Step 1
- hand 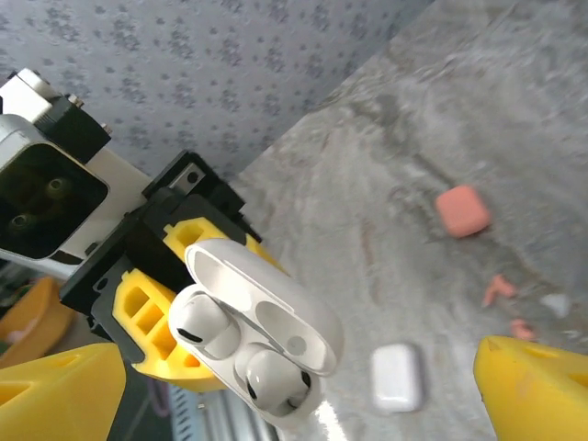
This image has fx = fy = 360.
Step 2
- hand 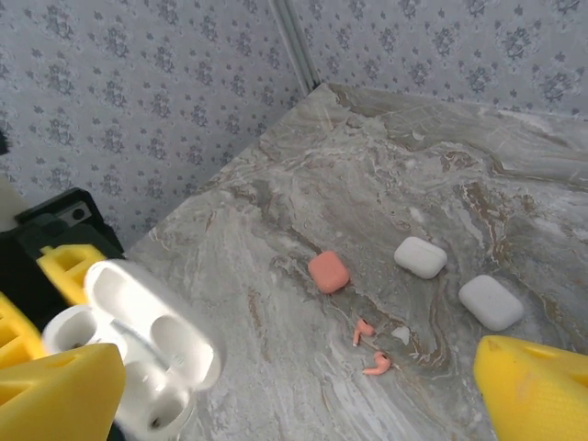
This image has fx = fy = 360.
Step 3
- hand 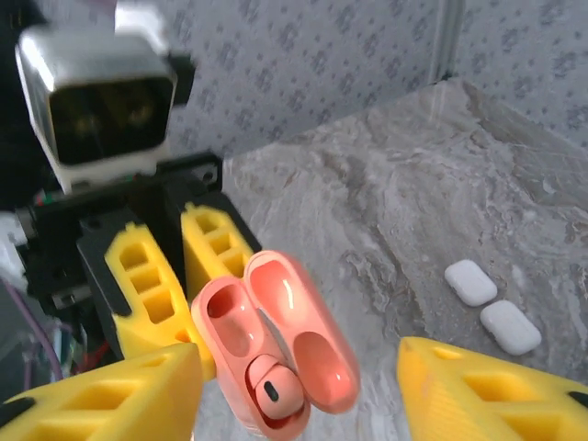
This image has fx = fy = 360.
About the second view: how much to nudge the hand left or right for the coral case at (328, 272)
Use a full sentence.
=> The side offset from the fingertips to the coral case at (328, 272) works out to 44 mm right.
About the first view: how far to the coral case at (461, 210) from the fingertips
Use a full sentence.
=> The separation between the fingertips and the coral case at (461, 210) measures 342 mm.
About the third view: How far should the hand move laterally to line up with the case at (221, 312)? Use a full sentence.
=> Centering the tool tip on the case at (221, 312) calls for a sideways translation of 28 mm left.
